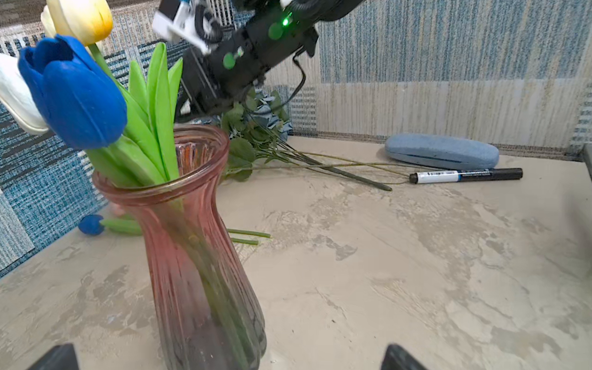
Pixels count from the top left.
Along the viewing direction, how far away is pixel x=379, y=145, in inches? I'd estimate 26.9 inches.
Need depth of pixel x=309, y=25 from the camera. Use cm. Maybe 32.1 centimeters.
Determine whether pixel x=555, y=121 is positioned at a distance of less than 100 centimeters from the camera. Yes
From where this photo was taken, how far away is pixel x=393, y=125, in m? That's 0.726 meters.
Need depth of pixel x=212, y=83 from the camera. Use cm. Its depth is about 35.0 centimeters.
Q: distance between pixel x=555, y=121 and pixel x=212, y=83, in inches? They're about 22.5 inches apart.
